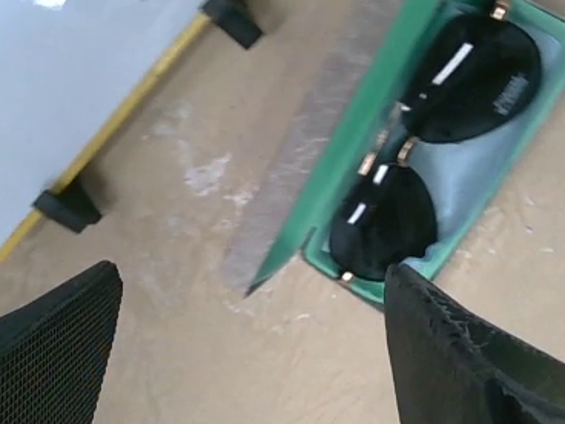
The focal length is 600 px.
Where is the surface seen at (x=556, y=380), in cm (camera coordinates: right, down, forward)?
(3.7, 2.2, 8.1)

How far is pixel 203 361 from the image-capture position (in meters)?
0.367

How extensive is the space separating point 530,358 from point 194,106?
0.265m

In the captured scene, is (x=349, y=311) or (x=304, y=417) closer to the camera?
(x=349, y=311)

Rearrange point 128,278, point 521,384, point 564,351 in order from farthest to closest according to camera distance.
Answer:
point 128,278 > point 564,351 > point 521,384

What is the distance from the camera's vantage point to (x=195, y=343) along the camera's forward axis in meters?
0.365

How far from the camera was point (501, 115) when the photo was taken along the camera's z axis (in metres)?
0.263

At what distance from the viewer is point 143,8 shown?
0.279 metres

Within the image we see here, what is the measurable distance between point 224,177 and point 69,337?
22.3 centimetres

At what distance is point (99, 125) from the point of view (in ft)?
1.028

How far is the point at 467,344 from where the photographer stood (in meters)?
0.095

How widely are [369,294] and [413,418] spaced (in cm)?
19.0

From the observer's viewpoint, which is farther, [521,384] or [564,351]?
[564,351]

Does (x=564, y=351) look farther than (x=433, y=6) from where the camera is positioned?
Yes

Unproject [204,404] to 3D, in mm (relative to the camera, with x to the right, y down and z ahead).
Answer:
(-48, 118, 374)

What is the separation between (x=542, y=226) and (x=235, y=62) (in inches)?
6.89

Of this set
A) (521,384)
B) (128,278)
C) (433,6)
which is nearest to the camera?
(521,384)

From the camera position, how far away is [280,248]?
24.9 centimetres

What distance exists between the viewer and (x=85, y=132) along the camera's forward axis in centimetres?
31.6

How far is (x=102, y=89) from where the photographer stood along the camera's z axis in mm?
302

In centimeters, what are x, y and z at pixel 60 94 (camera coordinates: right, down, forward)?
(-11.3, -6.0, 30.1)

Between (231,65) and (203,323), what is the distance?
15.2cm

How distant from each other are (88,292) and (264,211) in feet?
0.386
